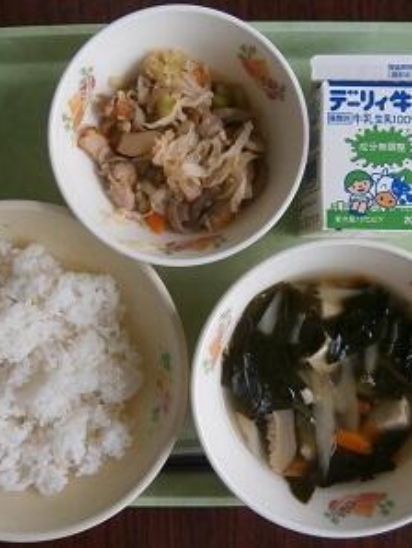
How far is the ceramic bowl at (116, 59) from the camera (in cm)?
29.4
